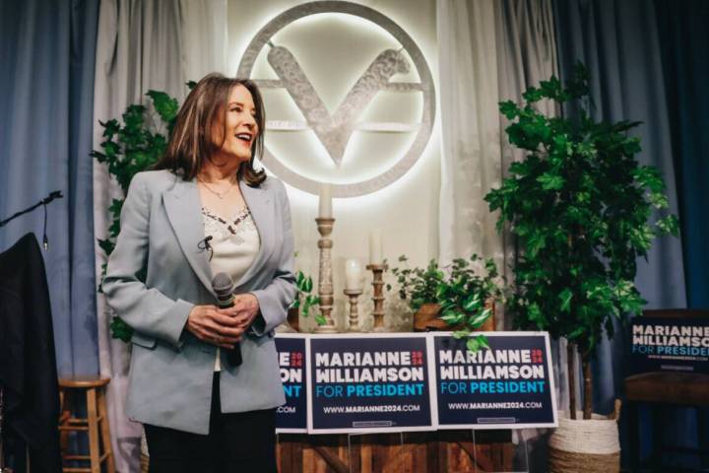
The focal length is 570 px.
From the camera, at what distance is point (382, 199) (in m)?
3.14

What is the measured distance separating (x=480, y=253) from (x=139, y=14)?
7.10ft

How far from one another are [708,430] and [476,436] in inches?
60.5

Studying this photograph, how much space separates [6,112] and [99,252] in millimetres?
876

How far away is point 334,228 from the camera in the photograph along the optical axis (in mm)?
3098

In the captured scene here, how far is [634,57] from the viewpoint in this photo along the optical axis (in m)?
3.23

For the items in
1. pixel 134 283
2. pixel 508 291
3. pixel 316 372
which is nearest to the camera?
pixel 134 283

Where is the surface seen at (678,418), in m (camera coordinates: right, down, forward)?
(1.75, 0.98, 3.07)

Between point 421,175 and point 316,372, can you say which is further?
point 421,175

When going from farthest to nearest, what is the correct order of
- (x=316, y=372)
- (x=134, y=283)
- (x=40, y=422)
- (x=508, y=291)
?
(x=508, y=291)
(x=316, y=372)
(x=40, y=422)
(x=134, y=283)

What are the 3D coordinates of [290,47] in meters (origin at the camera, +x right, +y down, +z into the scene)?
(-0.35, -1.04, 3.14)

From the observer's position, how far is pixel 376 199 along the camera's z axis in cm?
313

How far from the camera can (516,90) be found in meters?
3.14

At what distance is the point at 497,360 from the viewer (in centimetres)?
248

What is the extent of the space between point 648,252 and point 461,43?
60.5 inches

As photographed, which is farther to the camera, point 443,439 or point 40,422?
point 443,439

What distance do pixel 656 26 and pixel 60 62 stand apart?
3.25m

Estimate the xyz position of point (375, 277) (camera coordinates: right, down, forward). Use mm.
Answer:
(102, 198, 2756)

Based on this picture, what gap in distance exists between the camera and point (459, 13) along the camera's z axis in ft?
10.3

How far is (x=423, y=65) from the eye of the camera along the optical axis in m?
3.19

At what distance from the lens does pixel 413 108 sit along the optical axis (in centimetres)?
320

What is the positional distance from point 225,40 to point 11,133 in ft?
3.77

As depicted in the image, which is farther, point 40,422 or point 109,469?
point 109,469
